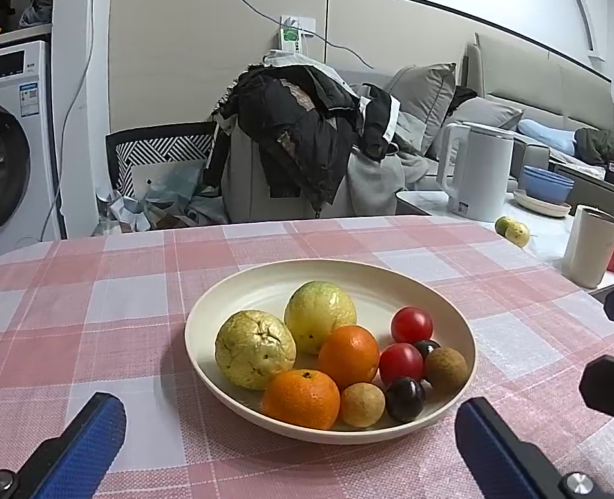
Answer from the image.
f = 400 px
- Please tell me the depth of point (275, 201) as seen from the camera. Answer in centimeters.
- 142 centimeters
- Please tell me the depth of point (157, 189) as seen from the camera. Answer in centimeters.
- 189 centimeters
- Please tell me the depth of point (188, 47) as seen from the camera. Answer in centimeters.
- 172 centimeters
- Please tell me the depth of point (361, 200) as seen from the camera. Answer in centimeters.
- 145 centimeters
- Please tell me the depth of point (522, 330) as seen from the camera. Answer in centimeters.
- 35 centimeters
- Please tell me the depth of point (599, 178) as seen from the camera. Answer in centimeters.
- 121 centimeters
